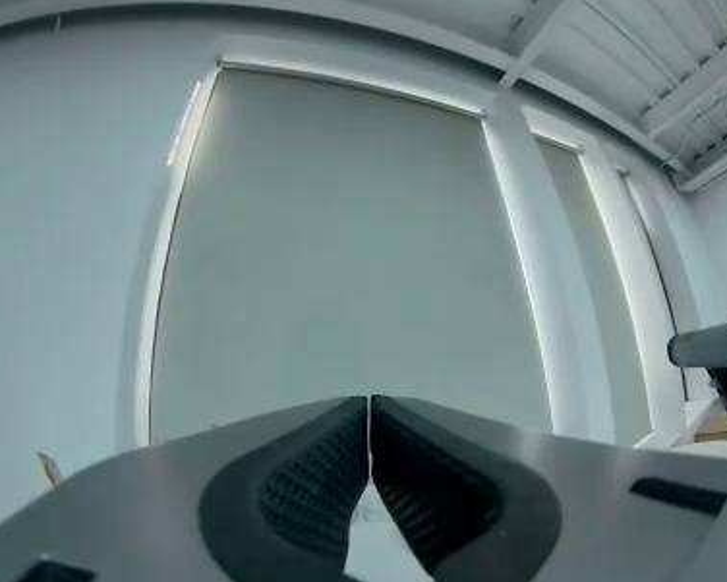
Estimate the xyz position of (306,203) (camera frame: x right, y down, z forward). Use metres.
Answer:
(-0.234, -0.352, 1.138)

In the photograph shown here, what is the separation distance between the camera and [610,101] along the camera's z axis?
1798 mm

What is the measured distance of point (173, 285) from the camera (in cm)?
90.9

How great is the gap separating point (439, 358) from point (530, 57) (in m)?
1.92

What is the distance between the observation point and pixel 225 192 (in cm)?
104.6

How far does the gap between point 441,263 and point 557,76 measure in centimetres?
193.9

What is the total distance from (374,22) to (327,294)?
1.44 metres

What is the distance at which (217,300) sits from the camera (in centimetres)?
94.3

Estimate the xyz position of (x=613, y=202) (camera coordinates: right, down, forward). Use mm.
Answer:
(1949, -643, 1776)

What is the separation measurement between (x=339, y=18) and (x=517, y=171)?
51.18 inches

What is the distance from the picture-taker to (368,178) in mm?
1266

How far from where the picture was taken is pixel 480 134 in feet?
5.36

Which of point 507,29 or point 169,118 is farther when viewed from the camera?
point 507,29

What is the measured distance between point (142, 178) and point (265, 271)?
0.54m

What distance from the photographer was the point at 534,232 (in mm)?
1378

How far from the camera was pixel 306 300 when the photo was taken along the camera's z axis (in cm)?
103.6

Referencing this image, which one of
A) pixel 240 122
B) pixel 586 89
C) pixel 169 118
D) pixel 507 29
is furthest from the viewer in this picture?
pixel 586 89

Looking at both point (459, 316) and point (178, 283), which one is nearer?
point (178, 283)

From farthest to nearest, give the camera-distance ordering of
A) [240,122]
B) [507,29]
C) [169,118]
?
[507,29], [240,122], [169,118]

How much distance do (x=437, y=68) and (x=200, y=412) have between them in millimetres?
2047

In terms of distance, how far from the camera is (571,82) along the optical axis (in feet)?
5.48

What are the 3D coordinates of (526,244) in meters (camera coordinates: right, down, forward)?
(0.872, -0.234, 1.418)

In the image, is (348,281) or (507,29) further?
(507,29)
